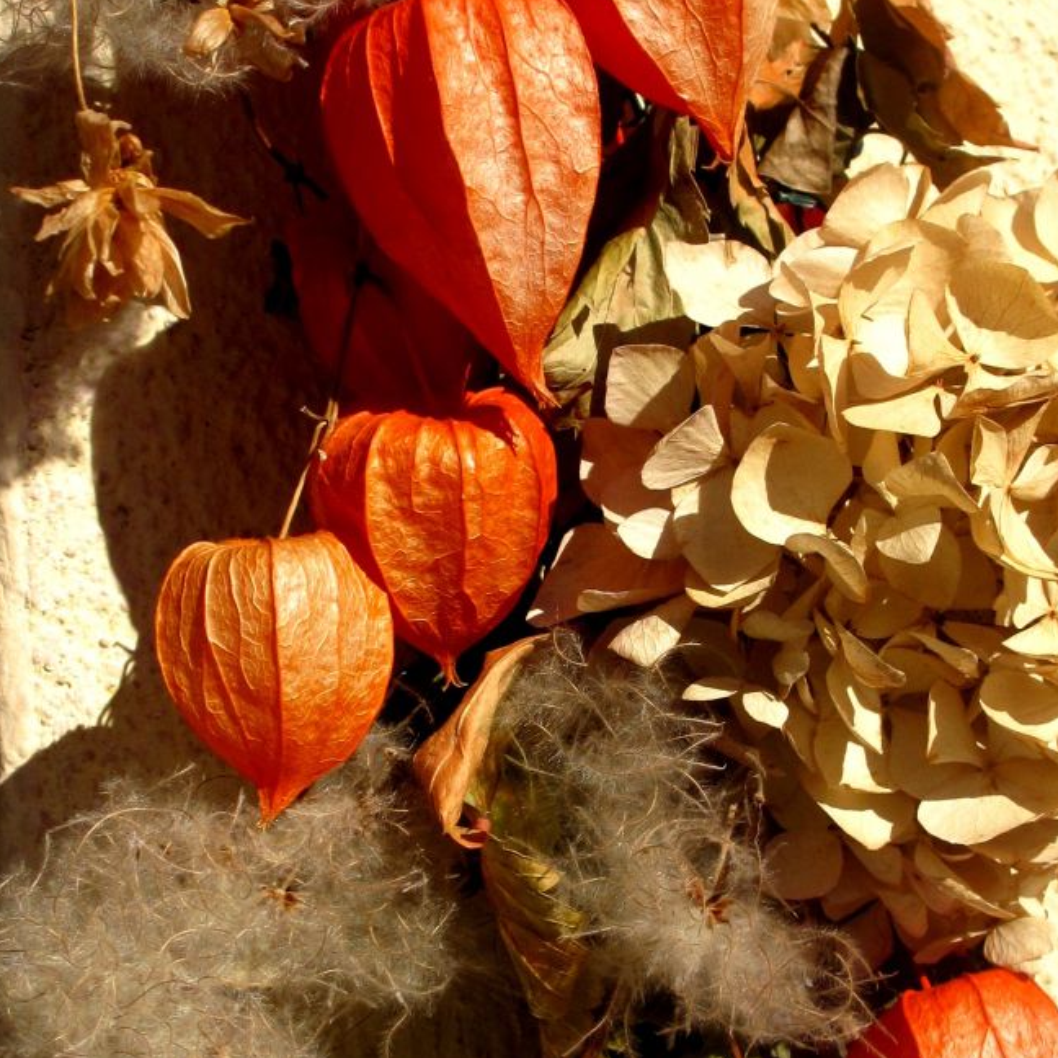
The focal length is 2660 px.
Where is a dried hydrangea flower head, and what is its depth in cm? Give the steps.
Location: (944, 541)
Endpoints: (871, 173), (1039, 952)
Apparent span = √((1039 − 871)² + (952 − 173)²) = 797 px
Physical span ≈ 11.0 cm
Distance from the camera = focal length × physical span ÷ apparent span = 2660 × 11.0 ÷ 797 = 36.7 cm
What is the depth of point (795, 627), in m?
0.370
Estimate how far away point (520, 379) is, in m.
0.379
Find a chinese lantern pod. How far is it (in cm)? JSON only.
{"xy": [474, 152], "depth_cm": 36.5}
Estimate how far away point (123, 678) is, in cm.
39.8
